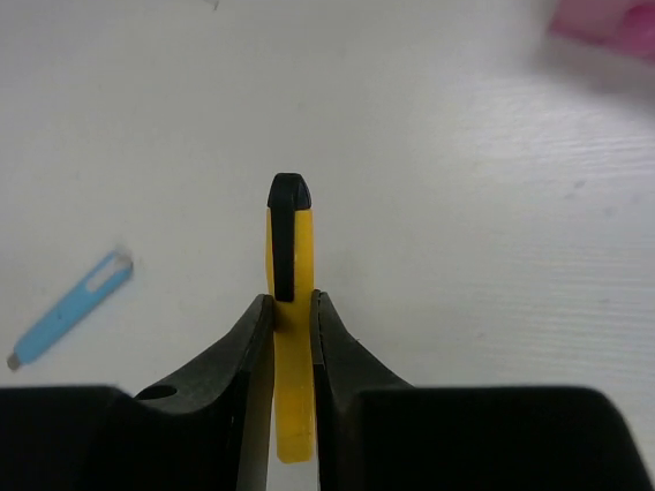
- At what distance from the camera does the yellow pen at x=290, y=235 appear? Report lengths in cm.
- The camera is 13.4 centimeters from the yellow pen at x=290, y=235.
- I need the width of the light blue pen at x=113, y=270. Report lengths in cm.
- My estimate is 2.0 centimeters.
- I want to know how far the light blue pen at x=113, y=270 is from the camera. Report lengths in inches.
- Close to 11.6 inches.
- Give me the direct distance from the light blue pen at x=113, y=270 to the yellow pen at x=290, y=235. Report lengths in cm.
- Just about 20.4 centimeters.
